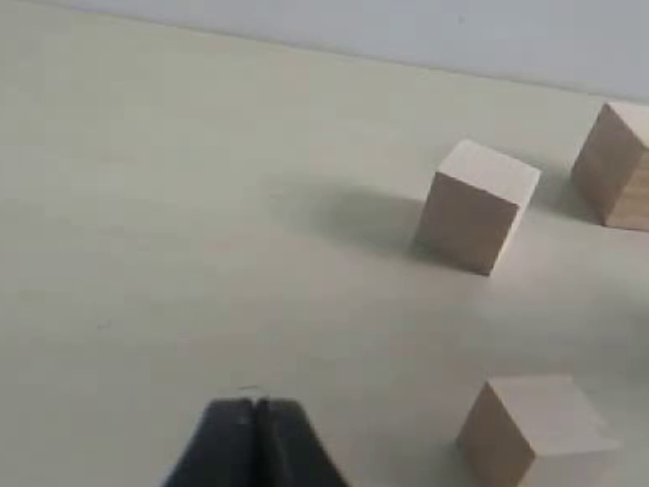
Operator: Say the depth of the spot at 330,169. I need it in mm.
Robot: Maybe 525 mm.
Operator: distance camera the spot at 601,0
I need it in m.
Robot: It's 0.671 m away.
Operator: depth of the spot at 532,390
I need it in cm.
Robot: 34.1 cm from the camera.
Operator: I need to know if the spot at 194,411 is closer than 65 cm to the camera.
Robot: Yes
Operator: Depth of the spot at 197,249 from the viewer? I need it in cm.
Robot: 42.7 cm, roughly.
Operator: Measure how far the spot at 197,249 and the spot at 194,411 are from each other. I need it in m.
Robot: It's about 0.112 m.
